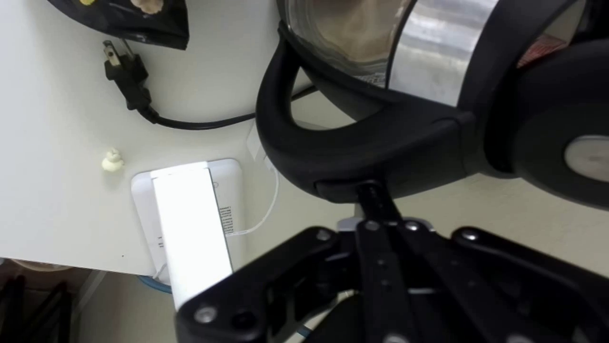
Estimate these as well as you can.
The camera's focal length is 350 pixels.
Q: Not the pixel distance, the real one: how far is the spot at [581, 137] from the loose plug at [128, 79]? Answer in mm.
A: 282 millimetres.
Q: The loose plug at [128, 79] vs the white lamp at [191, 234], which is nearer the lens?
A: The white lamp.
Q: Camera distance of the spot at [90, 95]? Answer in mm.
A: 282 millimetres.
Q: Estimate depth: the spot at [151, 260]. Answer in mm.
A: 419 millimetres.
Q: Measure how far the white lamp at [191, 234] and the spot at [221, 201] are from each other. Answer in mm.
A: 185 millimetres.
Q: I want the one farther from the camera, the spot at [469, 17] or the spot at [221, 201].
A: The spot at [221, 201].
